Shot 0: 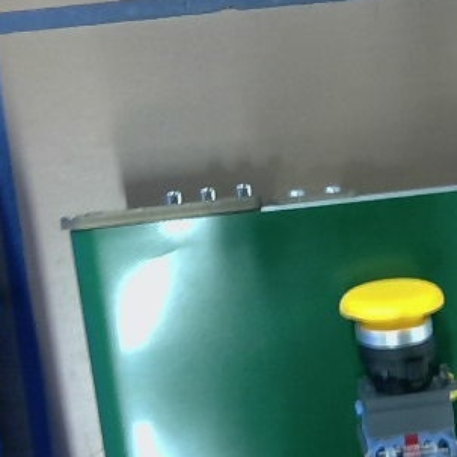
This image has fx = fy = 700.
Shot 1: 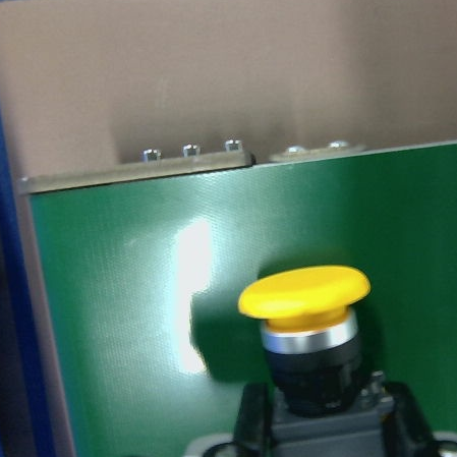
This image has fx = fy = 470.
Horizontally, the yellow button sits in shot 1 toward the right.
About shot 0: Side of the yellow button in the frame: right.
